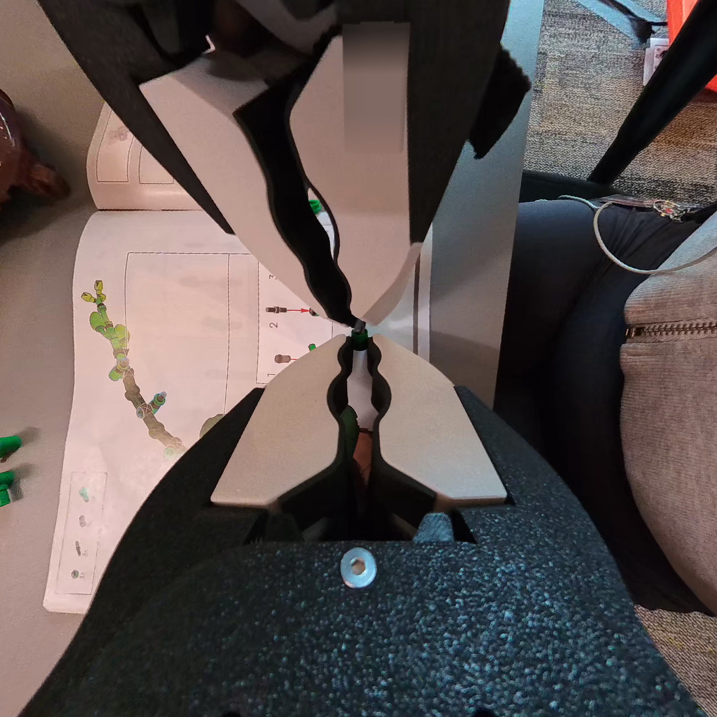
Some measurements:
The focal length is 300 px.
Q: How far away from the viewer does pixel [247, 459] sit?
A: About 7.3 centimeters from the camera.
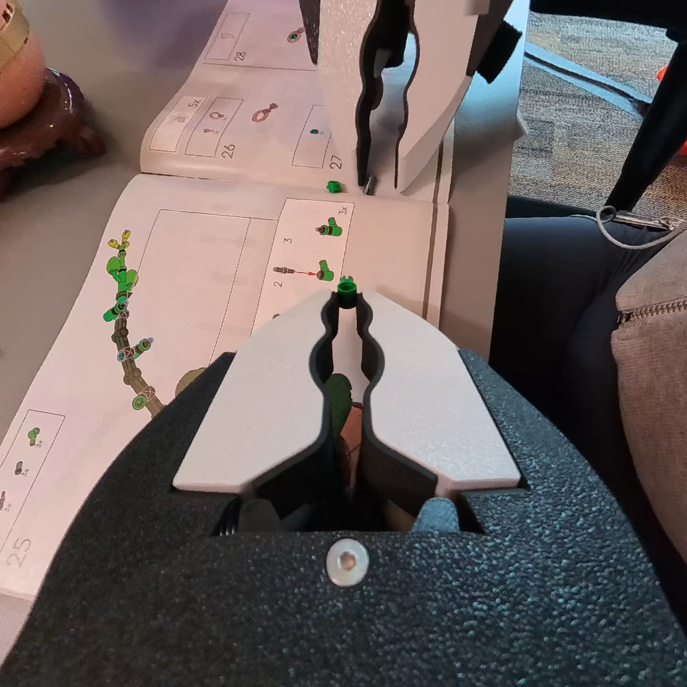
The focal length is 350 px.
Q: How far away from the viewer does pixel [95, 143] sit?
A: About 19.7 centimeters from the camera.
